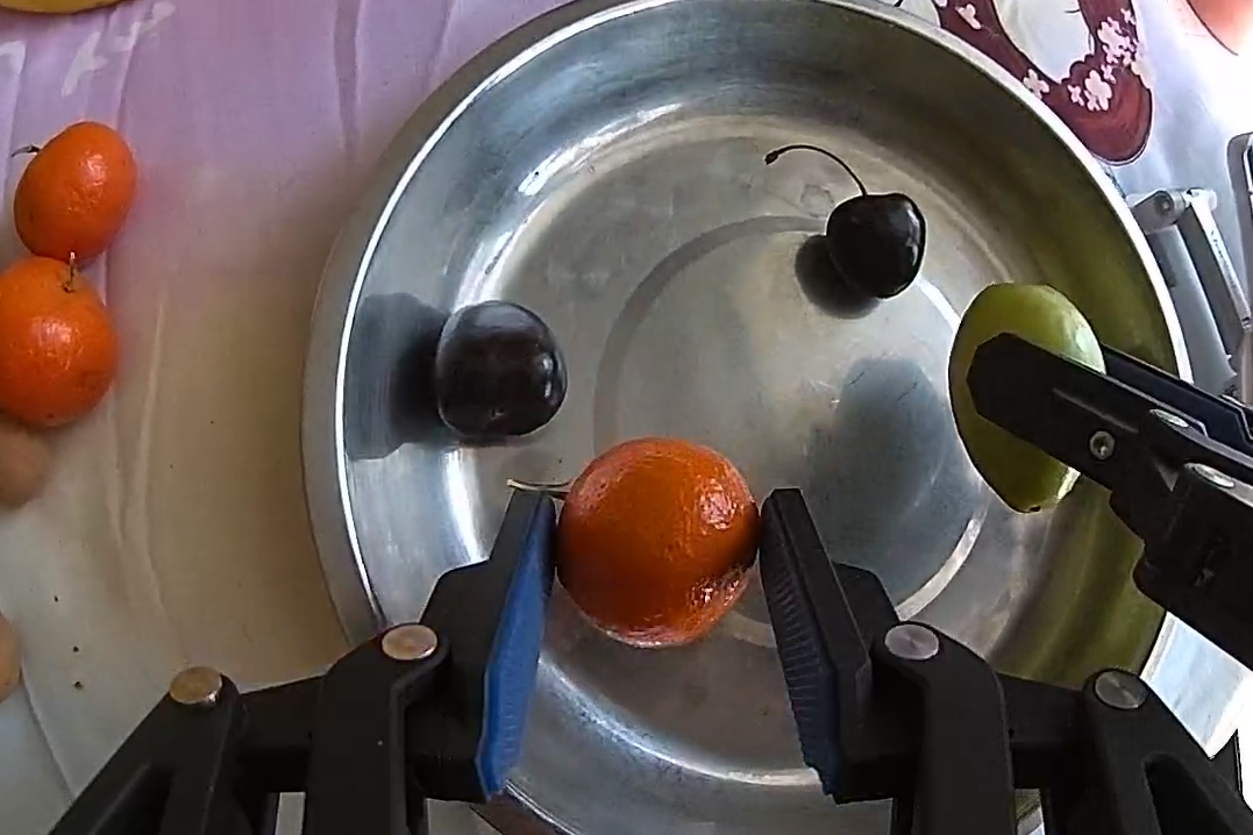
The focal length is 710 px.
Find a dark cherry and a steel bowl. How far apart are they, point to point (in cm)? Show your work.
Dark cherry: pixel (495, 359), depth ≈ 14.3 cm
Steel bowl: pixel (585, 176), depth ≈ 17.9 cm
Difference in the image plane ≈ 4.8 cm
Depth difference = 17.9 - 14.3 = 3.6 cm
Distance = √(difference in the image plane² + depth difference²) = √(4.8² + 3.6²) = 6.0 cm
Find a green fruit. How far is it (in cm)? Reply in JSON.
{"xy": [1032, 312], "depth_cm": 14.3}
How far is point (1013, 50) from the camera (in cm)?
23.4
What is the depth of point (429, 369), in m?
0.149
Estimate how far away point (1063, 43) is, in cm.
24.5
